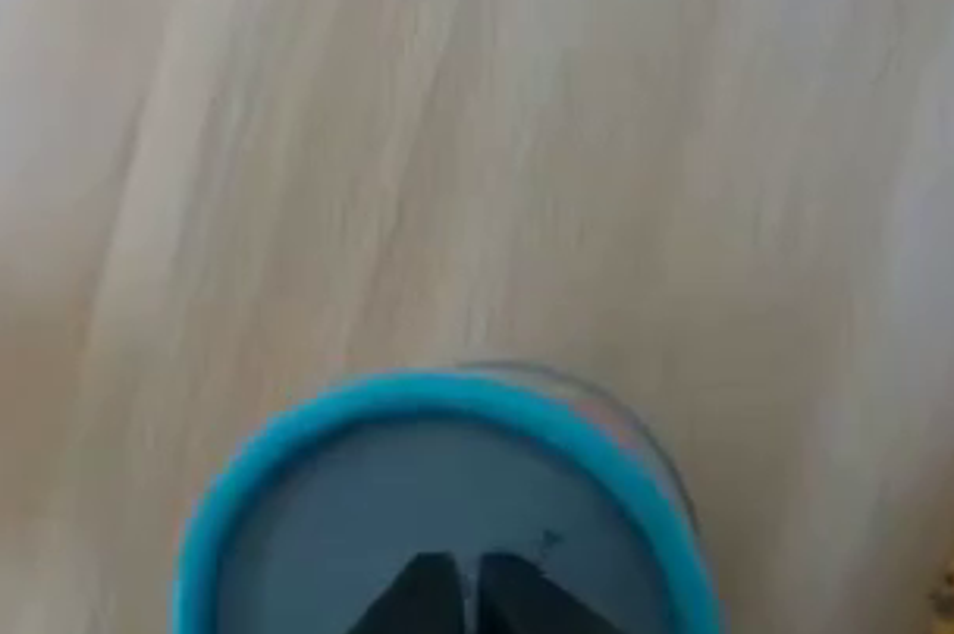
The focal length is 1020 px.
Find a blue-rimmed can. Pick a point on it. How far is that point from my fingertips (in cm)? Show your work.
Where the fingertips would meet: pixel (470, 599), depth ≈ 11.0 cm
Blue-rimmed can: pixel (475, 459), depth ≈ 11.2 cm
Forward = object depth − fingertip depth = 11.2 − 11.0 = 0.2 cm
Right of the fingertips ≈ 0.1 cm
Down from the fingertips ≈ -1.5 cm
Distance = √(forward² + right² + down²) = √(0.2² + 0.1² + (-1.5)²) = 1.5 cm
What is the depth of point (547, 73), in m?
0.160
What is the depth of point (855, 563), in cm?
15.3
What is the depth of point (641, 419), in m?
0.159
